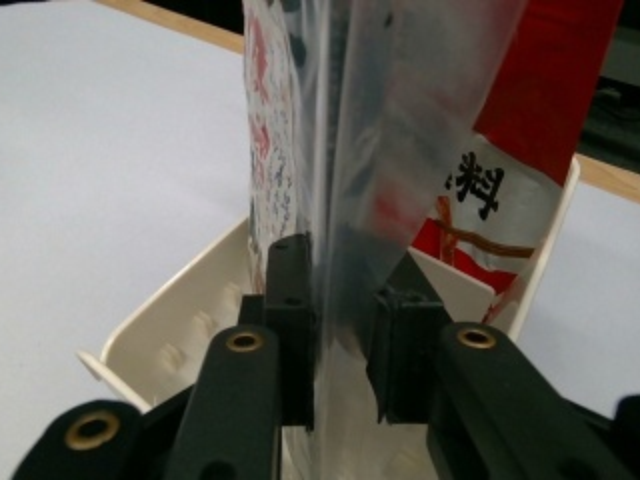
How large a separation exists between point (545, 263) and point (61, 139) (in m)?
0.376

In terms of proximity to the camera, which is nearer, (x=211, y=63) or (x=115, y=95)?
(x=115, y=95)

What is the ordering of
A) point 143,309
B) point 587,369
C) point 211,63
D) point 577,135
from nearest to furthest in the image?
point 577,135 < point 143,309 < point 587,369 < point 211,63

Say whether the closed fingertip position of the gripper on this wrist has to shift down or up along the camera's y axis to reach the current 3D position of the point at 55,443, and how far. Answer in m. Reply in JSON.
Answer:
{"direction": "down", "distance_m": 0.018}

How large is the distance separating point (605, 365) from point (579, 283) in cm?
6.1

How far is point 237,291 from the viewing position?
0.252 meters

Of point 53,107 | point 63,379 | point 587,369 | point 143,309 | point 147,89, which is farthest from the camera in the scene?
point 147,89

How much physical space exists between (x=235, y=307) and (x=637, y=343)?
0.806 feet

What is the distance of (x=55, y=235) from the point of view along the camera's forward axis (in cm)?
29.1

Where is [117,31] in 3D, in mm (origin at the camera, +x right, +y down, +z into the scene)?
(-247, -254, 512)

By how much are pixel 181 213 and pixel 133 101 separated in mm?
170

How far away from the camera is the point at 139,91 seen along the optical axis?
424 mm

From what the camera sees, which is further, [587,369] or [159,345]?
[587,369]

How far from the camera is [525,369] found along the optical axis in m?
0.064

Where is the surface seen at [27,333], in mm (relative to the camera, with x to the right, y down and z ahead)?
(-169, 54, 240)

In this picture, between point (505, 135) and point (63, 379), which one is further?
point (63, 379)

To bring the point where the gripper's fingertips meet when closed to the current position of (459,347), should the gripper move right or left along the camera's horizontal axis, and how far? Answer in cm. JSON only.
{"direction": "right", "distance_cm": 1.9}

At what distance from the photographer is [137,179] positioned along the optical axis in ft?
1.104

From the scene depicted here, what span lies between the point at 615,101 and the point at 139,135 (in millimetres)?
2055

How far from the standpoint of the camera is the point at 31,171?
33.2 centimetres

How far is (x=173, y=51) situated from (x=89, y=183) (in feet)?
0.762

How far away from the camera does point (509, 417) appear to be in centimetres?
5.4

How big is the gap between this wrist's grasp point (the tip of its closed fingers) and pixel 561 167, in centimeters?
9.1

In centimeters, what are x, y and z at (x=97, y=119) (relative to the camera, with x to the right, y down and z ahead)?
(-20.5, -11.1, 38.6)

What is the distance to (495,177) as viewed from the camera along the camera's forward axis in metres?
0.180

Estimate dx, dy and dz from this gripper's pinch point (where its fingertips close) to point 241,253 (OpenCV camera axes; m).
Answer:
(-0.048, 0.001, 0.134)

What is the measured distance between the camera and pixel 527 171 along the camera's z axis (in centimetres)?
16.4
